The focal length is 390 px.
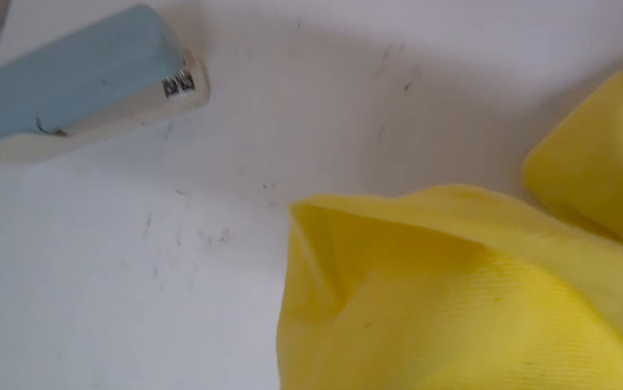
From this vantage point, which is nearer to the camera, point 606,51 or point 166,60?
point 166,60

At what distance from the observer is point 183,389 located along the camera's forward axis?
262mm

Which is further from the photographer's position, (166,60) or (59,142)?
(59,142)

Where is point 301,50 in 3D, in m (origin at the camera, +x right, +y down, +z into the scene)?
(-0.007, -0.102, 0.308)

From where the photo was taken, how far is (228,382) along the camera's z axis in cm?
26.1

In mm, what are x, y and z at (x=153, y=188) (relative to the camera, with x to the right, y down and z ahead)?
(-113, -3, 291)

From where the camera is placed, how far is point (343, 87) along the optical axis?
300 mm

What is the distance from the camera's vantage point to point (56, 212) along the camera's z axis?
29.1cm

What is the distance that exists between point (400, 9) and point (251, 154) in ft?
0.512

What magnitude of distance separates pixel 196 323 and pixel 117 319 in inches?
2.13

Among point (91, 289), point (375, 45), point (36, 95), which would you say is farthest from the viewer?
point (375, 45)

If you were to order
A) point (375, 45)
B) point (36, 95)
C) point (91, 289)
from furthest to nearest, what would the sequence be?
point (375, 45) → point (91, 289) → point (36, 95)

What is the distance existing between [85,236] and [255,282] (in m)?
0.125

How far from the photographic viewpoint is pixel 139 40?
24.4cm

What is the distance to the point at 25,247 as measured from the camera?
28.6 centimetres

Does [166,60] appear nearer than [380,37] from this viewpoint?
Yes

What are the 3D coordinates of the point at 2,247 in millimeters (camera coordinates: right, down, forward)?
(-216, 36, 287)

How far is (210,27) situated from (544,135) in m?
0.263

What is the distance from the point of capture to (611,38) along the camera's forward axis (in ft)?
0.982

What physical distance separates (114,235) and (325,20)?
0.707 ft

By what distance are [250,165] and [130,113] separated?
89mm

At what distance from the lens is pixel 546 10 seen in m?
0.306

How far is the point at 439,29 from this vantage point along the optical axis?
0.307 metres
